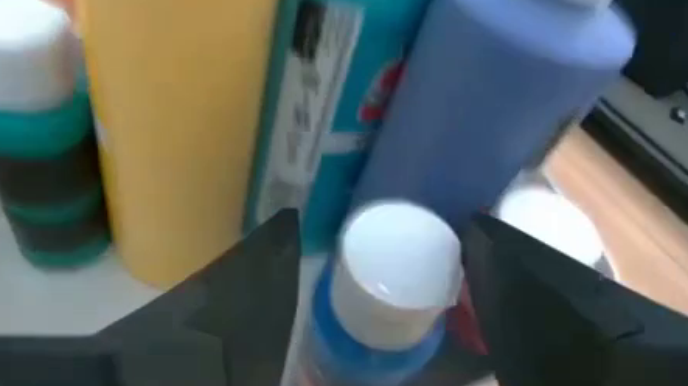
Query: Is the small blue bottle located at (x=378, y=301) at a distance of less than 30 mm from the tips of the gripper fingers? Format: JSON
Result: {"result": true}
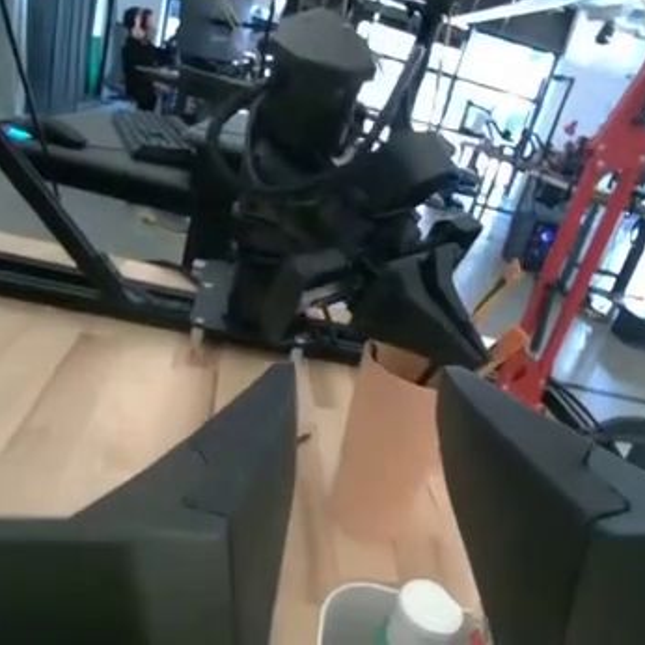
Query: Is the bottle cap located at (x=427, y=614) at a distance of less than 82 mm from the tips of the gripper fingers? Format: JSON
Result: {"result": false}
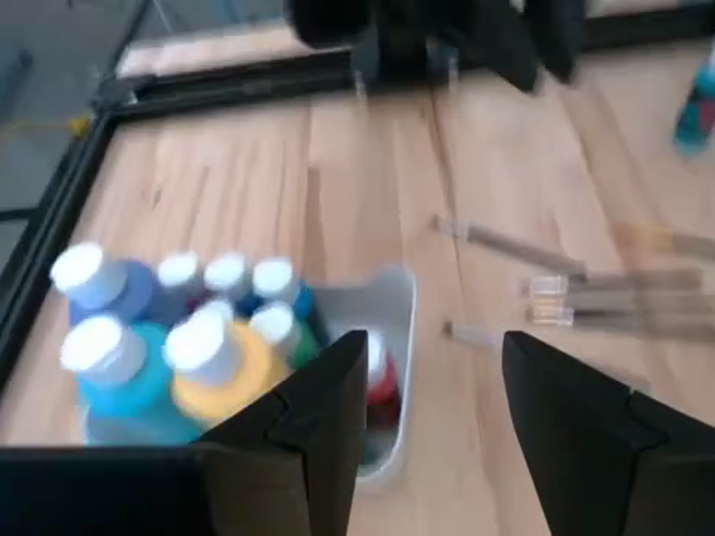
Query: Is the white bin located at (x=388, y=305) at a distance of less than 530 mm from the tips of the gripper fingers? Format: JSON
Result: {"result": true}
